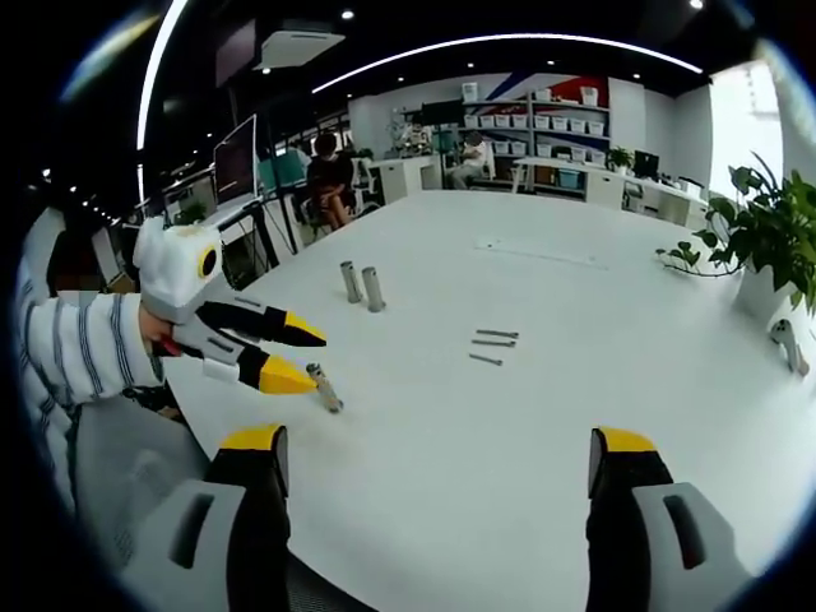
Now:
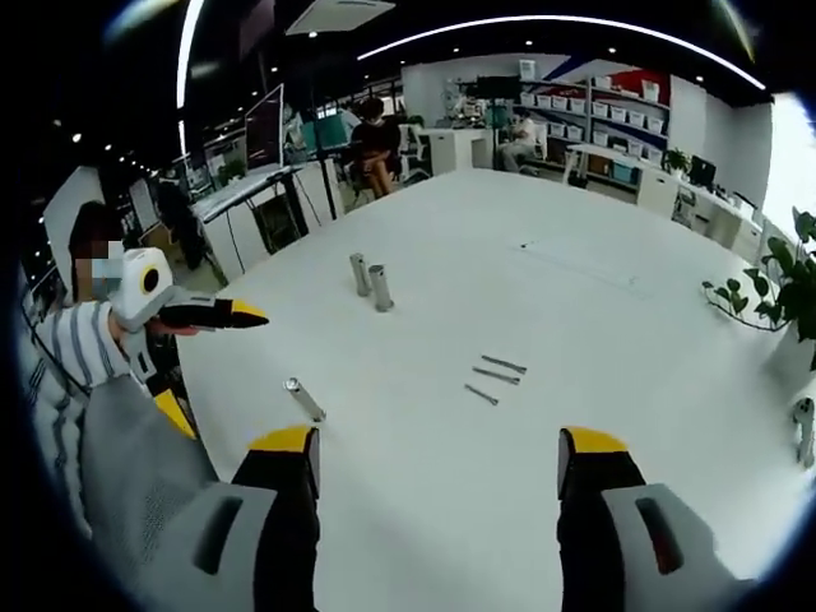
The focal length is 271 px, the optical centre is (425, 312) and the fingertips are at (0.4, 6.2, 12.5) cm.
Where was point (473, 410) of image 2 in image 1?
[481, 372]
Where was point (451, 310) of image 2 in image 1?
[440, 301]
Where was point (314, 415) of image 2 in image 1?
[331, 405]
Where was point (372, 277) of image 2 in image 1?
[365, 279]
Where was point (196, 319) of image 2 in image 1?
[226, 317]
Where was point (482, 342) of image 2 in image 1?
[472, 319]
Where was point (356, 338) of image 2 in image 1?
[357, 335]
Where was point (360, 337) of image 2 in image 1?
[360, 334]
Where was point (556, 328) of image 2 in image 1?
[535, 301]
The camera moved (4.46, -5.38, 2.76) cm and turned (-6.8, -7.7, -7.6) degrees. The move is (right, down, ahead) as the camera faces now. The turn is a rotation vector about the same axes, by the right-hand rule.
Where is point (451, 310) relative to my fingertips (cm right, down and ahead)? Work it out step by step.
In image 1: (440, 301)
Lens distortion: small
Without the rotation = (440, 301) rotated by (6.8, 7.7, 7.6) degrees = (481, 273)
Disparity in y = 273 − 310 = -37 px
Pixels from centre = 273 − 312 = -39 px
Depth = (focal length × move down − pixels from centre × move ahead) / disparity = (271 × (-5.38) − (-39) × 2.76) / (-37) = (-1457.98 − (-107.64)) / (-37) = -1350.34 / (-37) = 36.5 cm
Right of the camera = (x − centre x) × depth / focal length = (451 − 425) × 36.5 / 271 = 3.5 cm
Down from the camera = (y − centre y) × depth / focal length = (310 − 312) × 36.5 / 271 = -0.3 cm
From the fingertips = (right, down, depth) − fingertips = (3.5, -0.3, 36.5) − (0.4, 6.2, 12.5) = (3.1, -6.5, 24.0) cm
Between the fingers? no
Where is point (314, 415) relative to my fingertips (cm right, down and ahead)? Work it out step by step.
In image 1: (331, 405)
Lens distortion: too large to triangulate
Depth ≈ 24.3 cm
Right of the camera ≈ -11.2 cm
Down from the camera ≈ 10.4 cm
From the fingertips = (right, down, depth) − fingertips = (-11.2, 10.4, 24.3) − (0.4, 6.2, 12.5) = (-11.6, 4.2, 11.8) cm
Between the fingers? no
